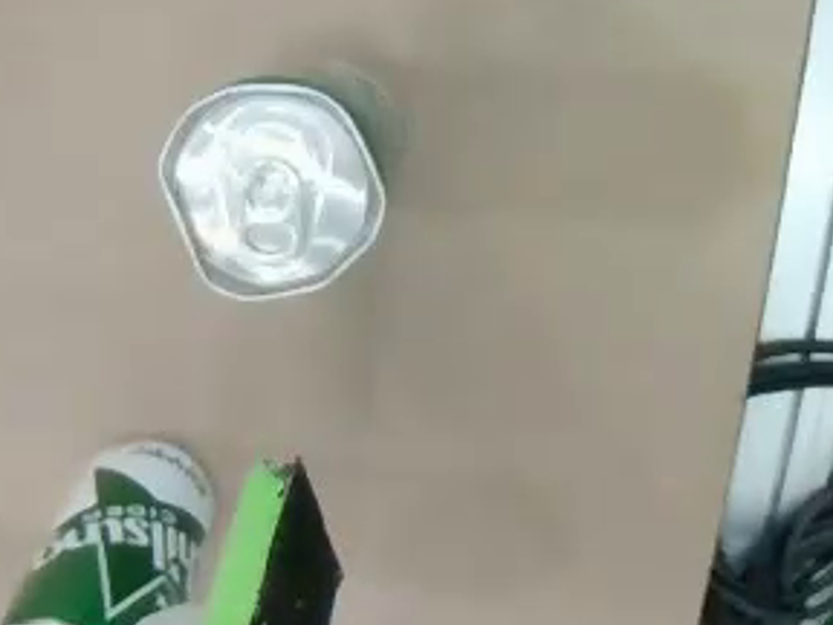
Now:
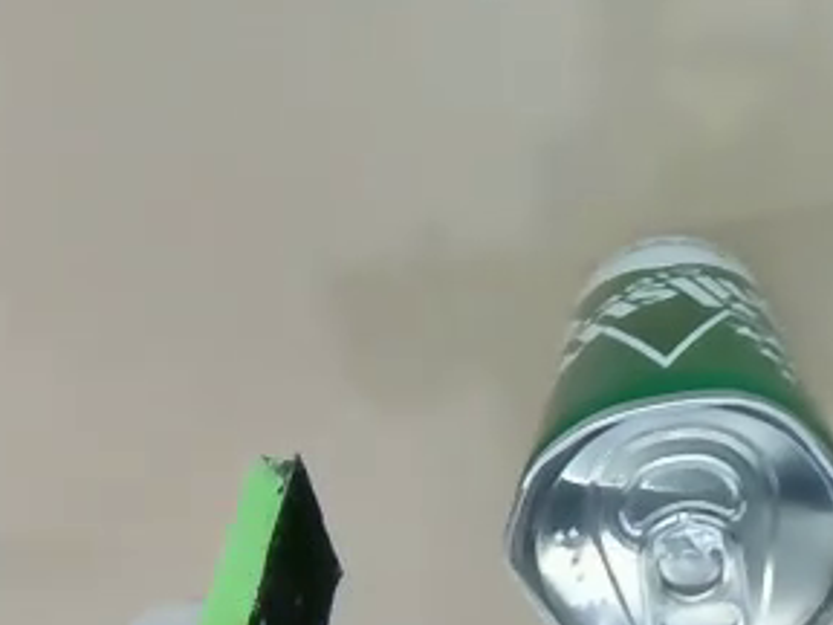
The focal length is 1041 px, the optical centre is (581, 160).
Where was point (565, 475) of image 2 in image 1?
[205, 124]
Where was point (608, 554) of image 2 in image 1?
[219, 167]
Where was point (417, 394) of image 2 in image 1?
[130, 152]
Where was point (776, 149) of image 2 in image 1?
[430, 17]
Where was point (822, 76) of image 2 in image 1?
out of view
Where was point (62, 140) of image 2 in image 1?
out of view
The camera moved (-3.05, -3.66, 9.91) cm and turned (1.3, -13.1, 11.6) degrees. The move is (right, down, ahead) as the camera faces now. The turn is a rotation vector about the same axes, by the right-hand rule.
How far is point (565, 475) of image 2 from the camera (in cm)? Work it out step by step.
Same point in image 1: (205, 124)
Lens distortion: too large to triangulate
Depth ≈ 14.2 cm
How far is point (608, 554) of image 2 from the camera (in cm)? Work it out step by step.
Same point in image 1: (219, 167)
Lens distortion: too large to triangulate
Depth ≈ 14.4 cm
